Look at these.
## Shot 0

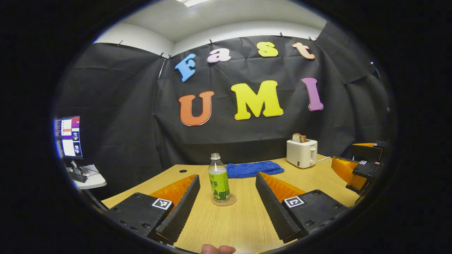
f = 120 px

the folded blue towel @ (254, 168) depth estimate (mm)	548
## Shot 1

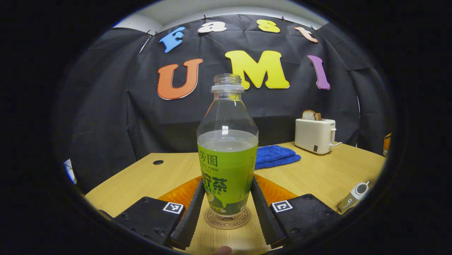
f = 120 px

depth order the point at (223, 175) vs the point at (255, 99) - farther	point at (255, 99)
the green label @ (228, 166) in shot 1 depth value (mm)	90
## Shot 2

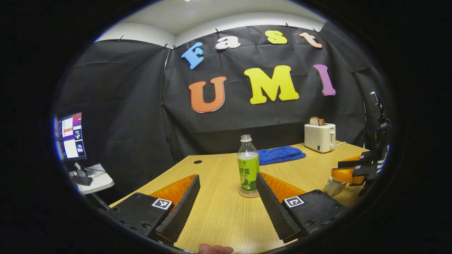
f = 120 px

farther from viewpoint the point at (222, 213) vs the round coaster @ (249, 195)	round coaster @ (249, 195)
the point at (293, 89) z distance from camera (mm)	624
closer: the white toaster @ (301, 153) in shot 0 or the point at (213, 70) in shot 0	white toaster @ (301, 153) in shot 0
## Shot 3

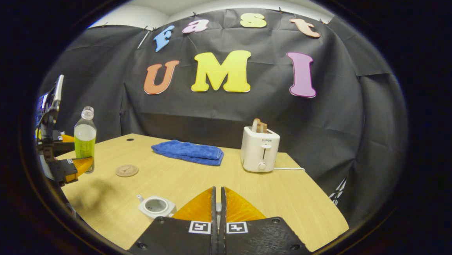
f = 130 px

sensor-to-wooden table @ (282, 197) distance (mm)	285
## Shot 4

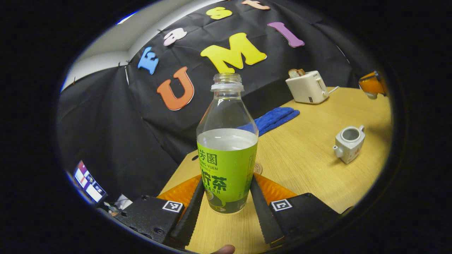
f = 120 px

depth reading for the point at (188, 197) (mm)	84
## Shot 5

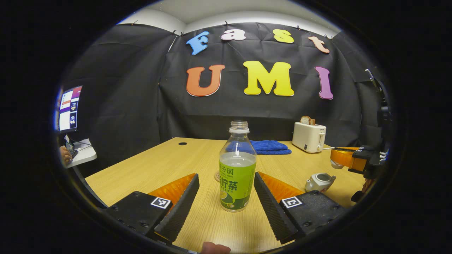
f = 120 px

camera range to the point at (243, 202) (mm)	160
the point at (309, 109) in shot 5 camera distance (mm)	630
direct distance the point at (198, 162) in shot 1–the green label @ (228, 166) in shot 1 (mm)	371
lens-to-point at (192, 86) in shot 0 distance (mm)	855
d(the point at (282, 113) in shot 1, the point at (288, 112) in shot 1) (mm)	47
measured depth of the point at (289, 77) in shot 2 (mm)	622
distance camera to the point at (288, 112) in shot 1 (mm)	546
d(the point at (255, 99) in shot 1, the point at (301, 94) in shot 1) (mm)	316
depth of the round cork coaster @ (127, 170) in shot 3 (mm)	322
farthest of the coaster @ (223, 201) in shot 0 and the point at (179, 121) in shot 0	point at (179, 121) in shot 0
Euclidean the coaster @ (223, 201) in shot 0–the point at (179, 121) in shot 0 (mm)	722
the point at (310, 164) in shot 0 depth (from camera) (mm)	450
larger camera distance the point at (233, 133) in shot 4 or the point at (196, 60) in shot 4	point at (196, 60) in shot 4
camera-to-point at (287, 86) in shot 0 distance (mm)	703
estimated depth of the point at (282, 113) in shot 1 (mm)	544
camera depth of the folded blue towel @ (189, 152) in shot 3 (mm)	559
